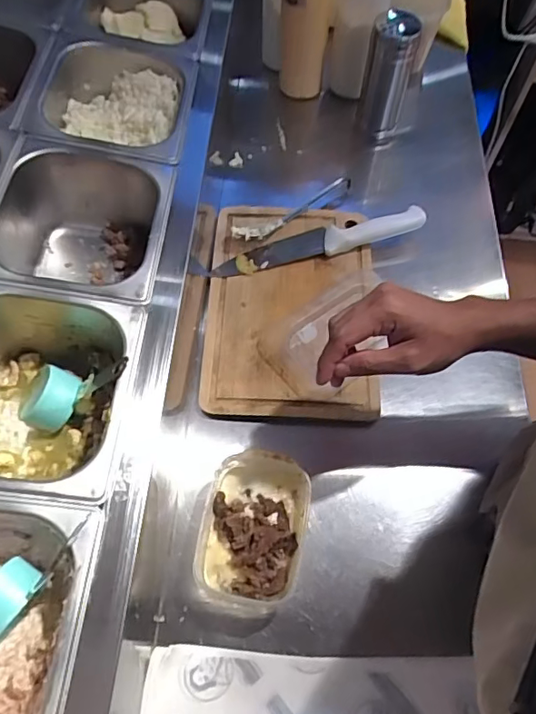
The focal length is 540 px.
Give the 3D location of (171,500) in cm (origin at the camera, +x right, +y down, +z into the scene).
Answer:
(-9.9, 14.7, 55.0)

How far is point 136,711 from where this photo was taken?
0.44 m

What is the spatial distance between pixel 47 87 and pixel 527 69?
1.15 metres

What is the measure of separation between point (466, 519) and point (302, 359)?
0.24 m

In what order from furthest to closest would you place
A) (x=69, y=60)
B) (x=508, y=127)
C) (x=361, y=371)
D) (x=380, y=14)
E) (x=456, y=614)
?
(x=508, y=127), (x=380, y=14), (x=69, y=60), (x=456, y=614), (x=361, y=371)

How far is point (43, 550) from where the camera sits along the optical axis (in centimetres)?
41.9

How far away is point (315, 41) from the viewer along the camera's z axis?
81.9cm

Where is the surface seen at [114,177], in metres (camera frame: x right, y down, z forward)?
(-0.162, -0.190, 0.569)

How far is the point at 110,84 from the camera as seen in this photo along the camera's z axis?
0.66 meters

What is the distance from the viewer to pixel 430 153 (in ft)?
3.67

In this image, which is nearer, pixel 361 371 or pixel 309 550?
pixel 361 371

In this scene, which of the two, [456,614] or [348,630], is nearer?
[348,630]

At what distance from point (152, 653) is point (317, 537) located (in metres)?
0.18

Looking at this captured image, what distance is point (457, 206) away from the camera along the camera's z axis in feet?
4.42

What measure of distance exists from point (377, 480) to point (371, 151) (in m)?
0.53

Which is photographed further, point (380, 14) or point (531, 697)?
point (380, 14)

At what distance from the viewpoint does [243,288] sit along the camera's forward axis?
0.65 meters

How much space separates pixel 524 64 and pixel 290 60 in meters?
0.75

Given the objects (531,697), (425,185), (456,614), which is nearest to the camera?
(531,697)

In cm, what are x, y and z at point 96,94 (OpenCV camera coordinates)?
(-21.4, -32.9, 67.3)

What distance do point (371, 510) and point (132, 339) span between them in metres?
0.29

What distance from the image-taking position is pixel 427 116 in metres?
1.01

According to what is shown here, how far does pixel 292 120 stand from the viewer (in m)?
0.81
